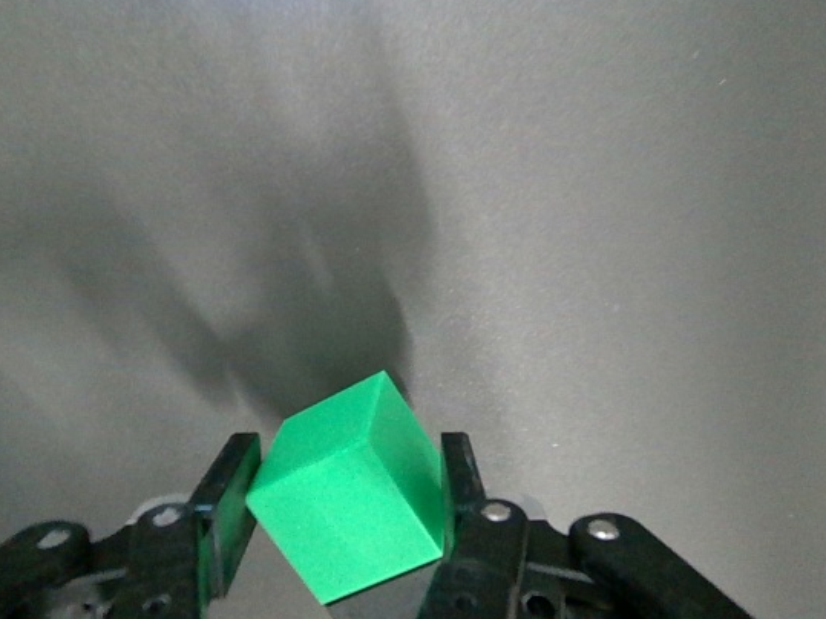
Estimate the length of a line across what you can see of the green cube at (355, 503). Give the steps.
Real size ≈ 5.0 cm
Endpoints: (307, 410), (394, 577)
Size in the image = √((394 − 307)² + (577 − 410)²) = 188 px
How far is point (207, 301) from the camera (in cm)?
16.9
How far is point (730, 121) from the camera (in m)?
0.17
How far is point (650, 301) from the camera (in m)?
0.18
